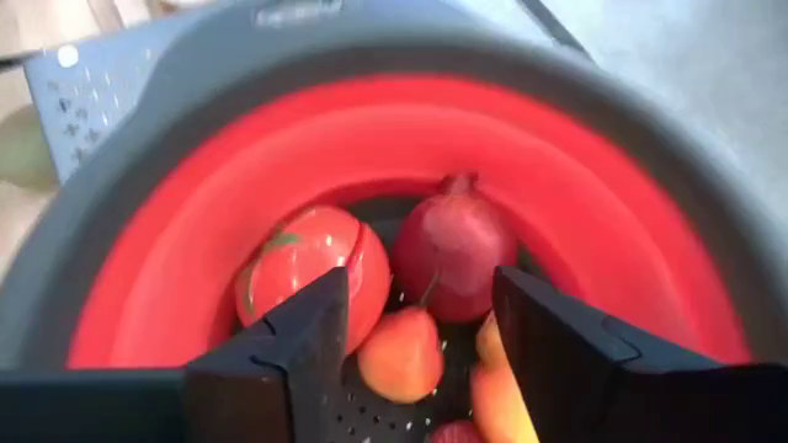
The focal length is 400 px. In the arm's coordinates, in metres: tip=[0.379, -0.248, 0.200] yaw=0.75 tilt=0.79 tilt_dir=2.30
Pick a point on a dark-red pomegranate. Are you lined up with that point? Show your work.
Dark-red pomegranate: at (456, 240)
Going straight down, the gripper lands at: (418, 314)
Gap right in the picture ≈ 0.012 m
Gap up in the picture ≈ 0.023 m
Picture right, in the arm's axes = (cos(yaw), sin(yaw)) = (cos(0.75), sin(0.75)) = (0.732, 0.682)
Picture up, in the arm's axes = (-sin(yaw), cos(yaw)) = (-0.682, 0.732)
Move = gap right × picture right + gap up × picture up = 0.012 × (0.732, 0.682) + 0.023 × (-0.682, 0.732) = (-0.007, 0.025) m
Target = tip + move = (0.379, -0.248) + (-0.007, 0.025) = (0.372, -0.223) m
Distance to move = √((-0.007)² + 0.025²) = 0.026 m
Lined up (within 0.02 m)? 0.026 ≥ 0.02, so no
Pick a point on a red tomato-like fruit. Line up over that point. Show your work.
Red tomato-like fruit: at (324, 240)
Going straight down, the gripper lands at: (418, 314)
Gap right in the picture ≈ -0.033 m
Gap up in the picture ≈ 0.021 m
Picture right, in the arm's axes = (cos(yaw), sin(yaw)) = (cos(0.75), sin(0.75)) = (0.732, 0.682)
Picture up, in the arm's axes = (-sin(yaw), cos(yaw)) = (-0.682, 0.732)
Move = gap right × picture right + gap up × picture up = -0.033 × (0.732, 0.682) + 0.021 × (-0.682, 0.732) = (-0.038, -0.007) m
Target = tip + move = (0.379, -0.248) + (-0.038, -0.007) = (0.341, -0.255) m
Distance to move = √((-0.038)² + (-0.007)²) = 0.039 m
Lined up to begin with (within 0.02 m)? 0.039 ≥ 0.02, so no
